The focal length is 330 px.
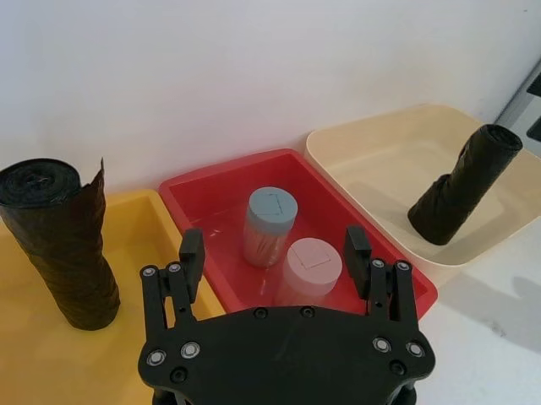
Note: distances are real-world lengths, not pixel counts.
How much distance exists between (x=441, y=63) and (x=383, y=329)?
1.852 ft

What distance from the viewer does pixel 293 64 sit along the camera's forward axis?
1.215 feet

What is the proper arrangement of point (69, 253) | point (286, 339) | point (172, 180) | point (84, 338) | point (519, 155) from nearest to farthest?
point (286, 339) < point (69, 253) < point (84, 338) < point (172, 180) < point (519, 155)

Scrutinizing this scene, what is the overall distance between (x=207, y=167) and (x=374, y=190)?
287 mm

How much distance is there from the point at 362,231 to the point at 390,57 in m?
0.380

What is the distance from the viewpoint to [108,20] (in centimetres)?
23.9

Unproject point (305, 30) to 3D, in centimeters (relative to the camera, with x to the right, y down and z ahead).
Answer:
(3.8, -18.3, 34.9)

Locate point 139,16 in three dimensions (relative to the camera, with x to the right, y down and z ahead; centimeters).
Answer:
(-9.8, -14.2, 24.9)

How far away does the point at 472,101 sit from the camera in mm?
705

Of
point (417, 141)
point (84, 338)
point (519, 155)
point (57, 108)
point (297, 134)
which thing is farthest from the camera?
point (417, 141)

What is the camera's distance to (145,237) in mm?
366

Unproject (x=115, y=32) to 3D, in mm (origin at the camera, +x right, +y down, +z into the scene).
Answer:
(-115, -128, 246)

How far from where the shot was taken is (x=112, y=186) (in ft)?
1.109

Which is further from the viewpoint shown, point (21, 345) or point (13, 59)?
point (21, 345)

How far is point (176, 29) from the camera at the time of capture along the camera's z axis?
0.888 feet

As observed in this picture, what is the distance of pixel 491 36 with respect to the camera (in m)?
0.571

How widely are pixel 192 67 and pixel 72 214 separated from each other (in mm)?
173

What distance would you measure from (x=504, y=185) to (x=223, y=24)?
0.554m

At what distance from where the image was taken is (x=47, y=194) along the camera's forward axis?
193 millimetres

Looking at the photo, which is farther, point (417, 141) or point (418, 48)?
point (417, 141)

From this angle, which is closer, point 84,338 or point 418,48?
point 84,338

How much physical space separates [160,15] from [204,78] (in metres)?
0.070

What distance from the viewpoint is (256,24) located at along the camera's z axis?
1.018ft
